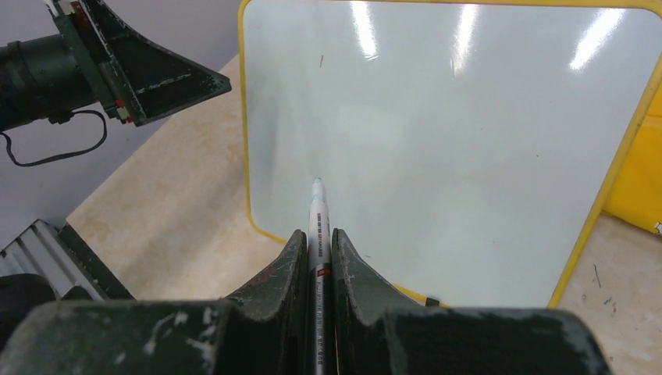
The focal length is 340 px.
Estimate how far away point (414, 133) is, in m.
0.297
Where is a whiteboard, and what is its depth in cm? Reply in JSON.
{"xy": [453, 107], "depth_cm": 27.3}
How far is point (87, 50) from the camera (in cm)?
23.7
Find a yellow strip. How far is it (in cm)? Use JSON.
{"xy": [610, 179], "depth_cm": 23.5}
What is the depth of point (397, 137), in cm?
30.6
